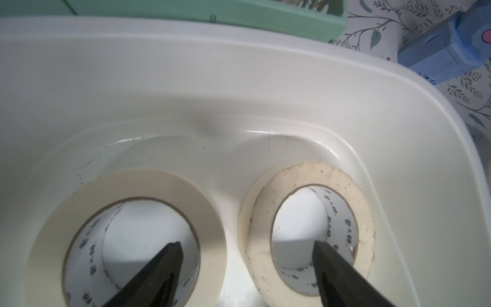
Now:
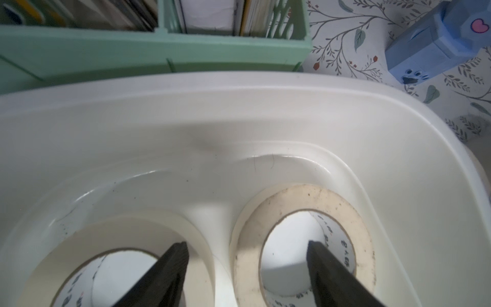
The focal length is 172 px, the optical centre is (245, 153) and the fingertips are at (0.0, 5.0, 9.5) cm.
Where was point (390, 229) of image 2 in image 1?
[390, 215]
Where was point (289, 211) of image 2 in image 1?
[302, 184]
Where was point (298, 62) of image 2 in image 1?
[330, 39]
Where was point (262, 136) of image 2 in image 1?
[281, 113]
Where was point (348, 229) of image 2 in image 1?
[354, 208]
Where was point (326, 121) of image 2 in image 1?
[347, 102]
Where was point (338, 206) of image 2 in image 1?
[347, 185]
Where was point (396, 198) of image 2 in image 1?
[399, 185]
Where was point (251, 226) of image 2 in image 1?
[267, 193]
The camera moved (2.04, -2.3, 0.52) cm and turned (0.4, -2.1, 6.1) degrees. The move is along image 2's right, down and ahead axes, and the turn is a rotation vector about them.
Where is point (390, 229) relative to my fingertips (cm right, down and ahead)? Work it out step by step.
Match in image 1: (390, 215)
Lens distortion: small
Corrected for the turn = (390, 215) rotated by (-0.4, 2.1, -6.1) degrees = (408, 202)
Disparity in y = 202 - 229 = -27 px
Pixels from centre = 202 - 153 = 49 px
Depth = (focal length * move down - pixels from centre * move ahead) / disparity = (172 * (-2.3) - 49 * 0.52) / (-27) = (-395.6 - 25.48) / (-27) = -421.08 / (-27) = 15.6 cm
Right of the camera ~ 13.2 cm
Down from the camera ~ 6.5 cm
From the fingertips = (right, down, depth) - fingertips = (13.2, 6.5, 15.6) - (0.0, 5.0, 9.5) = (13.2, 1.5, 6.1) cm
Between the fingers? no
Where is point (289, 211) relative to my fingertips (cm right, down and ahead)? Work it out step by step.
Match in image 1: (302, 184)
Lens distortion: small
Corrected for the turn = (302, 184) rotated by (-0.4, 2.1, -6.1) degrees = (312, 179)
Disparity in y = 179 - 211 = -32 px
Pixels from centre = 179 - 153 = 26 px
Depth = (focal length * move down - pixels from centre * move ahead) / disparity = (172 * (-2.3) - 26 * 0.52) / (-32) = (-395.6 - 13.52) / (-32) = -409.12 / (-32) = 12.8 cm
Right of the camera ~ 3.3 cm
Down from the camera ~ 4.1 cm
From the fingertips = (right, down, depth) - fingertips = (3.3, 4.1, 12.8) - (0.0, 5.0, 9.5) = (3.3, -0.9, 3.3) cm
Between the fingers? no
